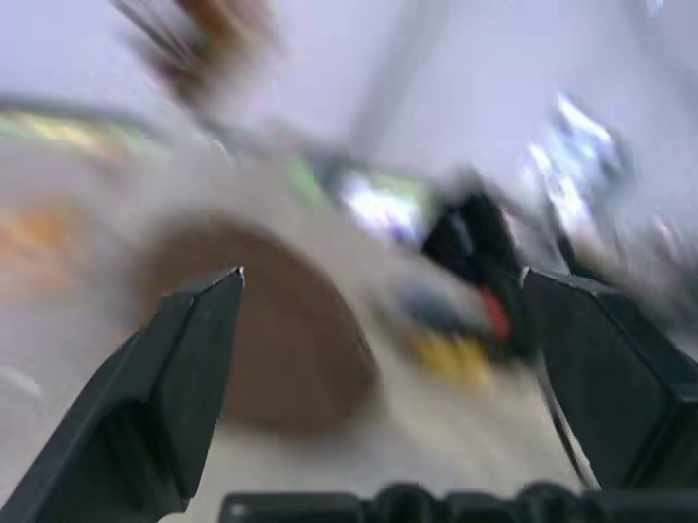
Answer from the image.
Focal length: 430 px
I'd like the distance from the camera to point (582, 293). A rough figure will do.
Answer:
3 inches
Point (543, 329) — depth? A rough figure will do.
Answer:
4 inches
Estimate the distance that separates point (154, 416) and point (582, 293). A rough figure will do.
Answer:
3 inches
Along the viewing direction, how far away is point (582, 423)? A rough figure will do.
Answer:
3 inches
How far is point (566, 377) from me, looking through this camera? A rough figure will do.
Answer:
3 inches
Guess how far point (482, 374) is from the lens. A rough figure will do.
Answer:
20 inches
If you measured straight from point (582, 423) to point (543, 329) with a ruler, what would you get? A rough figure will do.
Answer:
1 inch
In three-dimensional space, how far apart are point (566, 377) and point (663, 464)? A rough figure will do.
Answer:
1 inch
